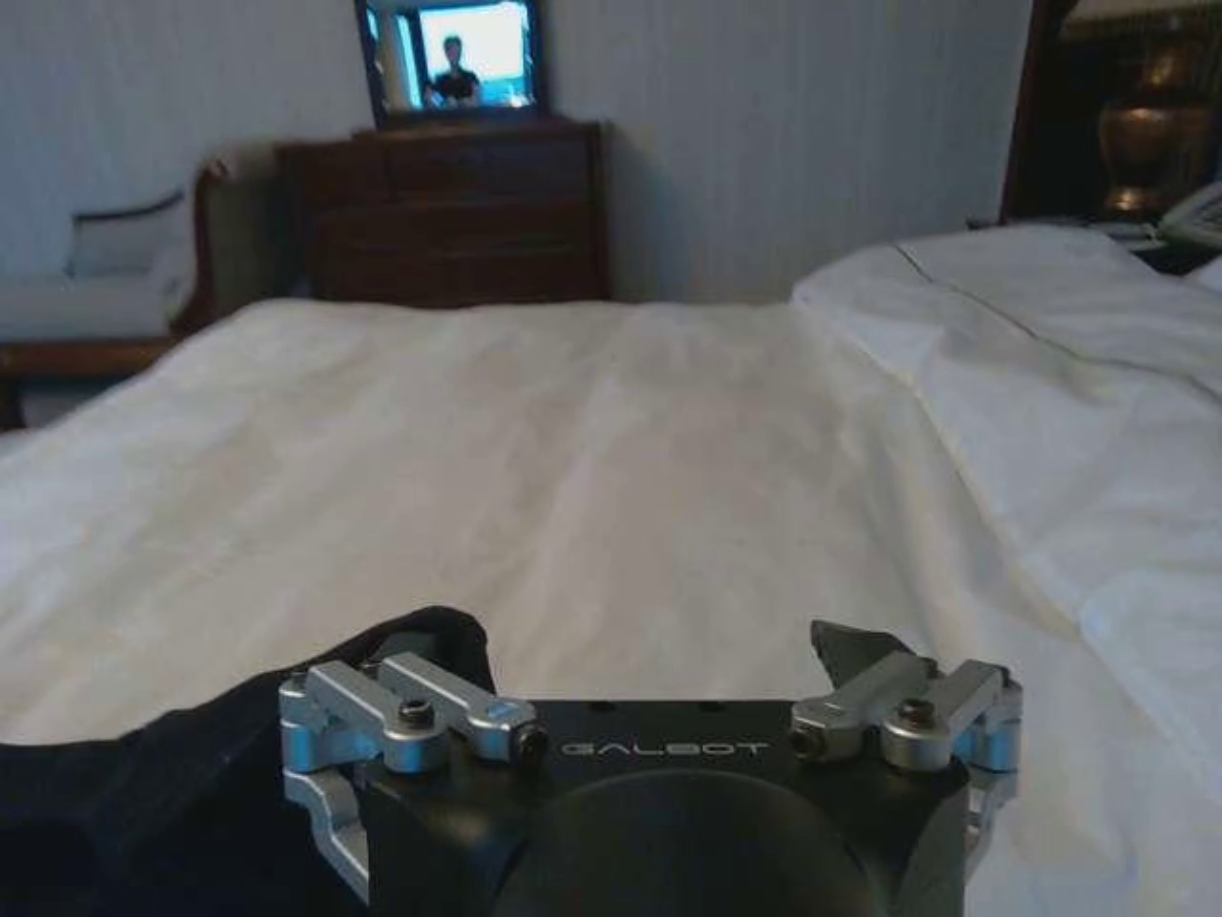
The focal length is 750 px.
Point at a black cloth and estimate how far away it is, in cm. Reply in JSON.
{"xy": [461, 85], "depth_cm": 290.6}
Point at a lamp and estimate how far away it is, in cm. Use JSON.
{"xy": [1156, 132], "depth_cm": 166.5}
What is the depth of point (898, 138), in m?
2.902
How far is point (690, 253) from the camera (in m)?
3.154
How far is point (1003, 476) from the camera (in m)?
0.593
